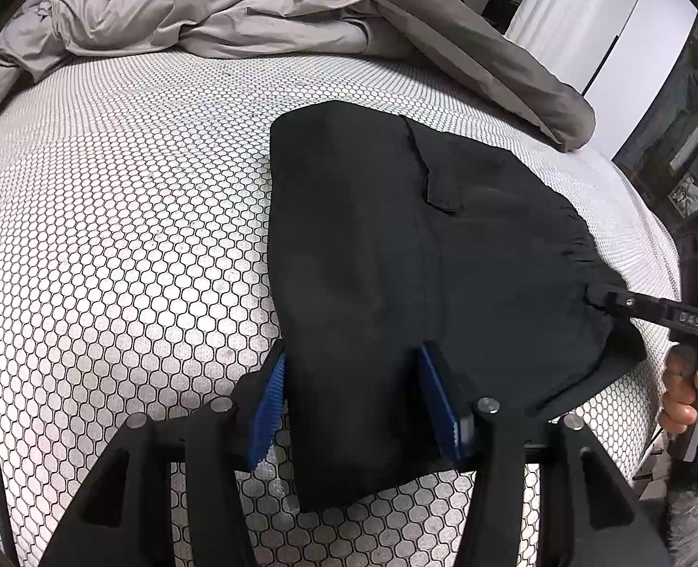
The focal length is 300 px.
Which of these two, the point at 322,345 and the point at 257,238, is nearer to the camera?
the point at 322,345

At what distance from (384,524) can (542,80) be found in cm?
75.8

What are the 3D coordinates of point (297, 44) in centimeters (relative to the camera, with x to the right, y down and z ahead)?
(-9.6, -42.2, 40.1)

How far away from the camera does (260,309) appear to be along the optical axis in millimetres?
148

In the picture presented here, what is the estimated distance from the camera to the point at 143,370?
11.1cm

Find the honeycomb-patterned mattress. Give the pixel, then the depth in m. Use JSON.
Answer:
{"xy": [121, 256], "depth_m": 0.138}

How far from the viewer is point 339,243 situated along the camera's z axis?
0.14 metres

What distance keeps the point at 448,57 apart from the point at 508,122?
0.20 m

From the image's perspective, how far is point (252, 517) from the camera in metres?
0.09

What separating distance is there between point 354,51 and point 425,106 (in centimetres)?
22.2

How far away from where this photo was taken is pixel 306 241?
14.2 cm

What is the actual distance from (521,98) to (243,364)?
69.9 centimetres

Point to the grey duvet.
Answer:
(267, 12)

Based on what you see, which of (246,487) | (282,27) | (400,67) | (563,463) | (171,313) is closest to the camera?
(563,463)

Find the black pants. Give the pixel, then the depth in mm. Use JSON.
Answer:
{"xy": [414, 275], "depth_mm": 133}

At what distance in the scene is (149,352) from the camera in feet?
0.38

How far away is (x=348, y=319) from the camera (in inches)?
4.69

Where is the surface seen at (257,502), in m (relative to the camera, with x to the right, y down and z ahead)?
(-0.037, 0.089, 0.093)

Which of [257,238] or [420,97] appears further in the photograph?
[420,97]

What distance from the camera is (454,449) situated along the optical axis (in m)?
0.07
